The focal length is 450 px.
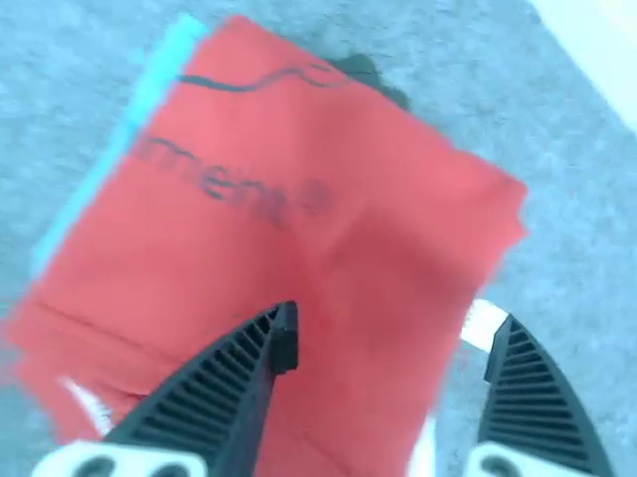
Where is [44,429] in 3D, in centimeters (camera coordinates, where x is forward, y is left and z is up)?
(21.8, 13.8, -9.3)

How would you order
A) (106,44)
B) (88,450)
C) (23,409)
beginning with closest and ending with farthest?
(88,450)
(23,409)
(106,44)

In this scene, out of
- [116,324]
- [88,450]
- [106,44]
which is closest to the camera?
[88,450]

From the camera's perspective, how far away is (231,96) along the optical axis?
8.48 inches

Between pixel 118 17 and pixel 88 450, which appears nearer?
pixel 88 450

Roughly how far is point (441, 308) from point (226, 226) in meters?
0.105

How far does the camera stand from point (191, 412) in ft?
0.281

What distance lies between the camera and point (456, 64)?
0.928 ft

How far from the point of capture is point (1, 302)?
0.742 ft

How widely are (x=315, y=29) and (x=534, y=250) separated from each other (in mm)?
189

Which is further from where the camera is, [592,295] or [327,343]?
[592,295]

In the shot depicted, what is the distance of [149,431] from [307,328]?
0.117 meters

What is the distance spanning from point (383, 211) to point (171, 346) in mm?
111

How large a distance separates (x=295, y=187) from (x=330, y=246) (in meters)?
0.033

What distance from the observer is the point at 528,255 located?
10.40 inches

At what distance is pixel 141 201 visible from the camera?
0.651 feet

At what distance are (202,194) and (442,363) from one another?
0.433ft

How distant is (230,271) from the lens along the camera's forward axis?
0.646 feet

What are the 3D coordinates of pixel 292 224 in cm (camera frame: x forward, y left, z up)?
(20.7, 1.7, 0.7)

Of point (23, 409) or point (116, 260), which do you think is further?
point (23, 409)

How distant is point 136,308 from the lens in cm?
18.9

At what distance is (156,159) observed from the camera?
0.669 ft

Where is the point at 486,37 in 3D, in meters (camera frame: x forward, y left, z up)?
(0.289, -0.101, 0.130)
